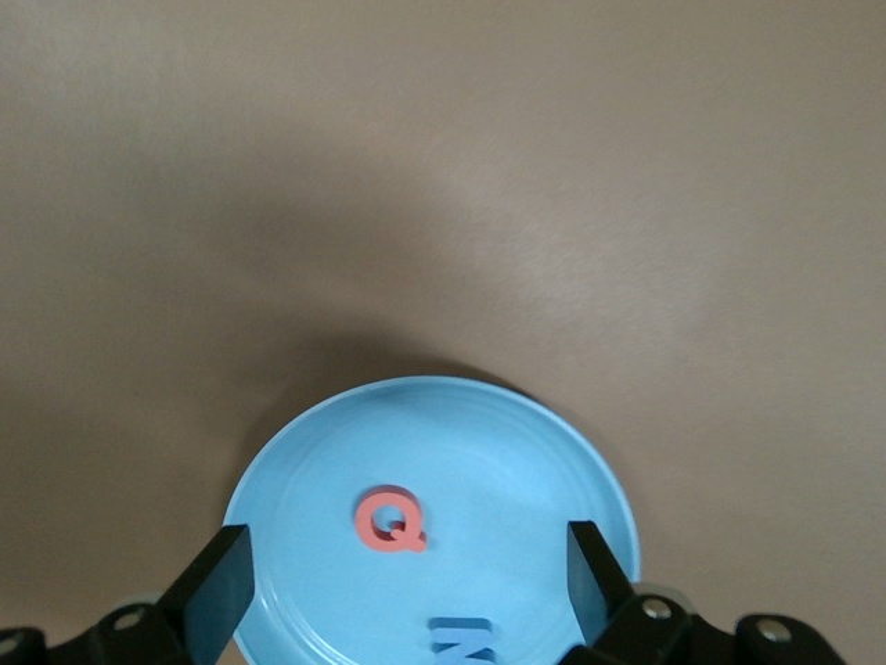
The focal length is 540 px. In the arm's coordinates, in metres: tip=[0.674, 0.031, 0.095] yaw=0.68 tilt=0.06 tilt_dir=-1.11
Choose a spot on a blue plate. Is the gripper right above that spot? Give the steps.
Blue plate: at (457, 444)
Where the gripper would land: (423, 428)
Offset right in the picture ~ 0.016 m
Offset up in the picture ~ -0.009 m
Picture right, in the arm's axes = (cos(yaw), sin(yaw)) = (cos(0.68), sin(0.68)) = (0.778, 0.629)
Picture up, in the arm's axes = (-sin(yaw), cos(yaw)) = (-0.629, 0.778)
Move = offset right * picture right + offset up * picture up = 0.016 * (0.778, 0.629) + (-0.009) * (-0.629, 0.778) = (0.018, 0.003) m
New position = tip + move = (0.674, 0.031) + (0.018, 0.003) = (0.692, 0.034) m
Length of the move = sqrt(0.018**2 + 0.003**2) = 0.018 m
Lined up (within 0.02 m)? 0.018 < 0.02, so yes
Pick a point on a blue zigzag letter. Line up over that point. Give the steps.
Blue zigzag letter: at (464, 642)
Where the gripper would land: (423, 428)
Offset right in the picture ~ 0.018 m
Offset up in the picture ~ -0.114 m
Picture right, in the arm's axes = (cos(yaw), sin(yaw)) = (cos(0.68), sin(0.68)) = (0.778, 0.629)
Picture up, in the arm's axes = (-sin(yaw), cos(yaw)) = (-0.629, 0.778)
Move = offset right * picture right + offset up * picture up = 0.018 * (0.778, 0.629) + (-0.114) * (-0.629, 0.778) = (0.086, -0.077) m
New position = tip + move = (0.674, 0.031) + (0.086, -0.077) = (0.760, -0.046) m
Length of the move = sqrt(0.086**2 + (-0.077)**2) = 0.115 m
Lined up before the move (within 0.02 m)? 0.115 >= 0.02, so no
